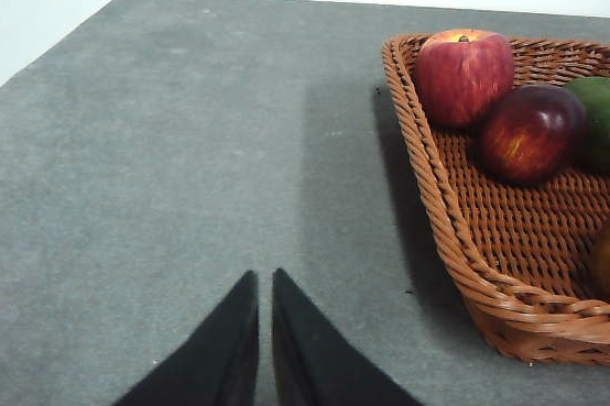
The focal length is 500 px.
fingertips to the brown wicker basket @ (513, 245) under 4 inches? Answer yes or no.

No.

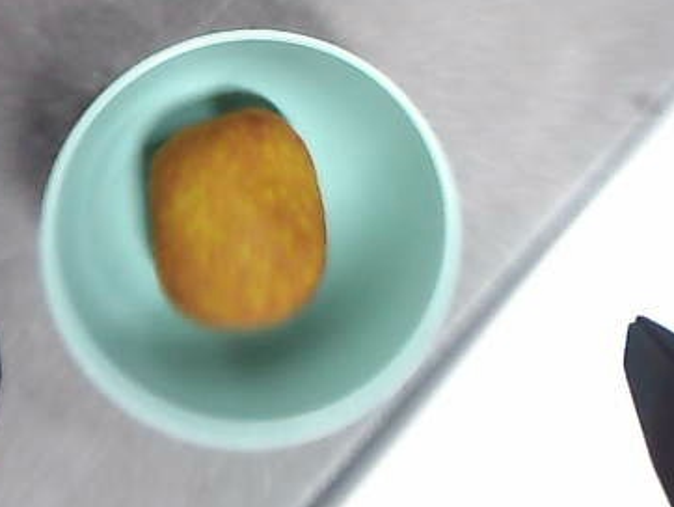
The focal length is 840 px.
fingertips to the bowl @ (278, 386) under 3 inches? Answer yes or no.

No.

